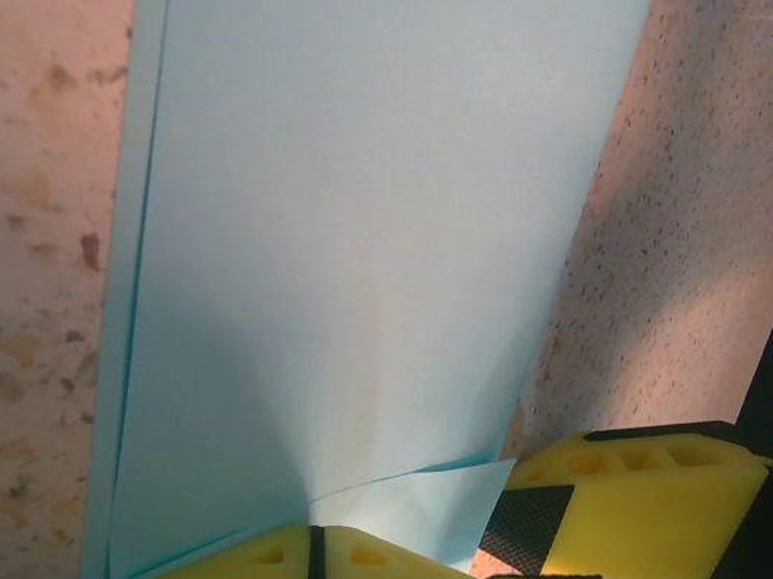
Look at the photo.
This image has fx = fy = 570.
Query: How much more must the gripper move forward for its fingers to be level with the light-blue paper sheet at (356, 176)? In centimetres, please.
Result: 1 cm.
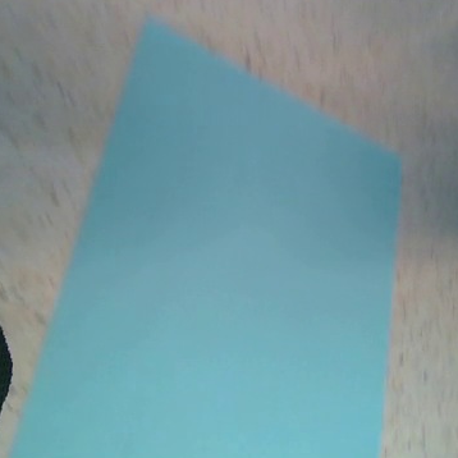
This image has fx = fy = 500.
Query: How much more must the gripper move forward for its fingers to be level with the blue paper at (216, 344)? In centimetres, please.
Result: 10 cm.
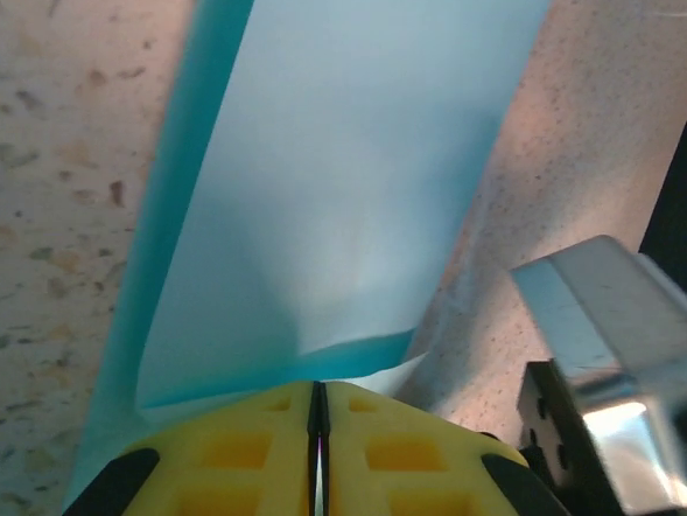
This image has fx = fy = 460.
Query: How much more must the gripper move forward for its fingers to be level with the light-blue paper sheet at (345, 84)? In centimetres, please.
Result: 2 cm.
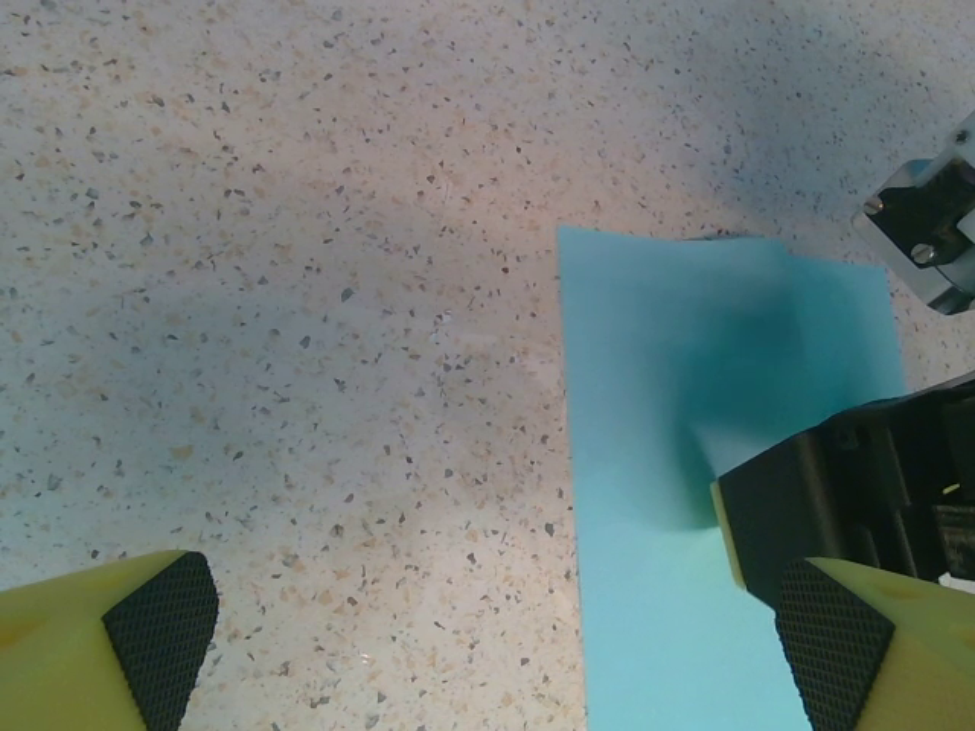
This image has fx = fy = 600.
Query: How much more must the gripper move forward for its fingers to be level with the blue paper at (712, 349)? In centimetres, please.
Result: 14 cm.
